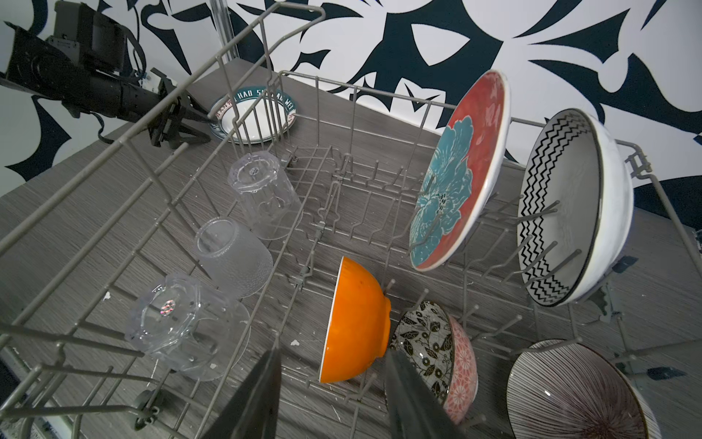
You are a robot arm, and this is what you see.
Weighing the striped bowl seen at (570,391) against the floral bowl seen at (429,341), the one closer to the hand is the floral bowl.
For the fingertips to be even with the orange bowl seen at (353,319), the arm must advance 9 cm.
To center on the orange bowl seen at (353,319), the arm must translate right.
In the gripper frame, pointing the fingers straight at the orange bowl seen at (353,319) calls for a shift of 1 cm to the right and 7 cm down.
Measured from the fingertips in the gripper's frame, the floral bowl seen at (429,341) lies 9 cm to the right, 13 cm down and 11 cm forward.
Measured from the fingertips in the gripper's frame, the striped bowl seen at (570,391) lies 24 cm to the right, 17 cm down and 9 cm forward.
